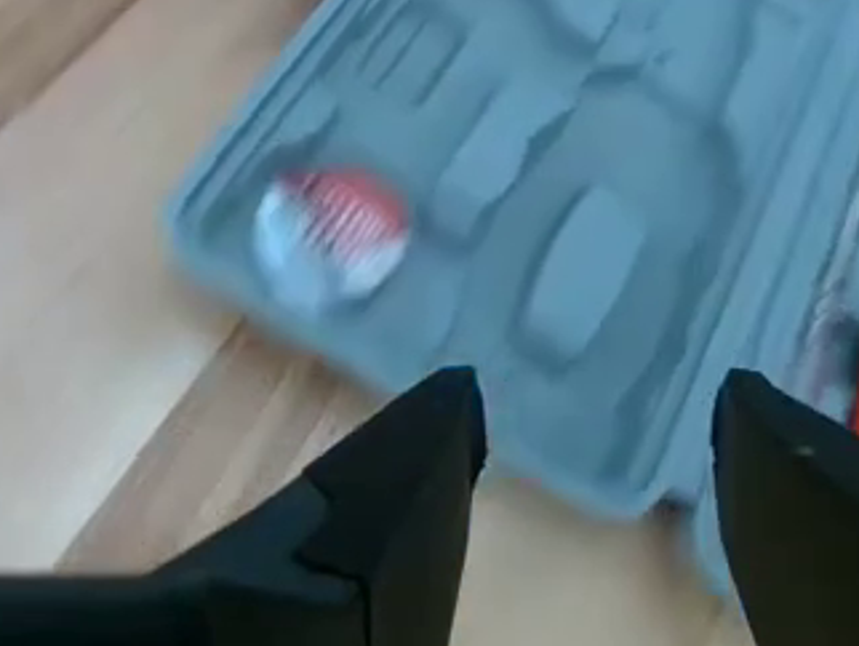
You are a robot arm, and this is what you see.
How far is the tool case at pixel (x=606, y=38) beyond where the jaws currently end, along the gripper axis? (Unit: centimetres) Approximately 15.2 cm.
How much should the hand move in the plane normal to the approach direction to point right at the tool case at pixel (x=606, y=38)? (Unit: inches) It's 0.5 in to the right and 1.2 in up in the gripper's frame.
